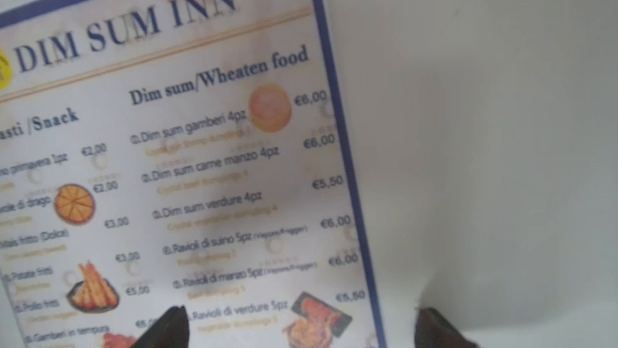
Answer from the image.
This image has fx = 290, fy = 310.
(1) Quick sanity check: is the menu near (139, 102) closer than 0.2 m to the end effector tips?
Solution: Yes.
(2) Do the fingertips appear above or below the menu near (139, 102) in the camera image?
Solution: Below.
